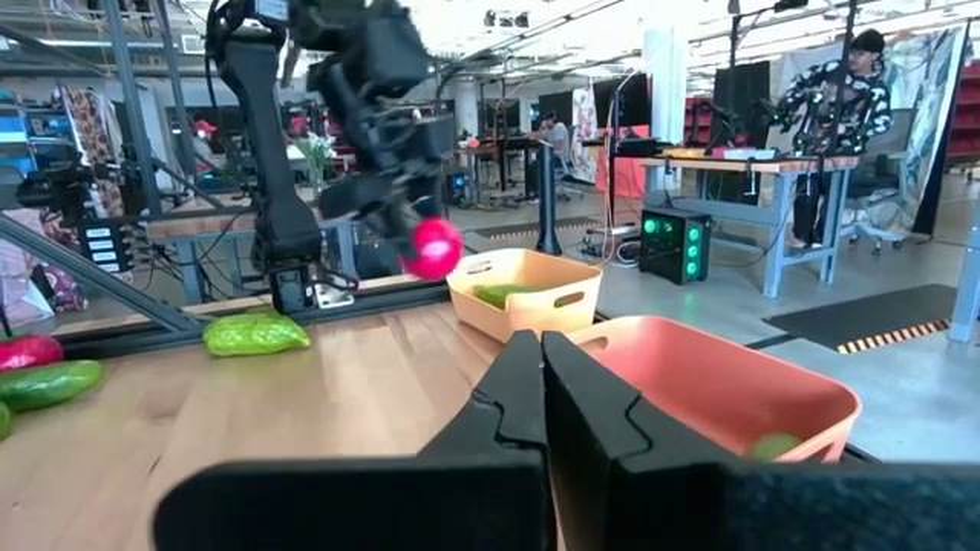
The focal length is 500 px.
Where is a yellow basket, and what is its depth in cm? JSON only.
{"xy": [556, 308], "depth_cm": 57.7}
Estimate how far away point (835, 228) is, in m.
3.529
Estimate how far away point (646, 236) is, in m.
3.986
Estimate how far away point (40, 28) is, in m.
4.207
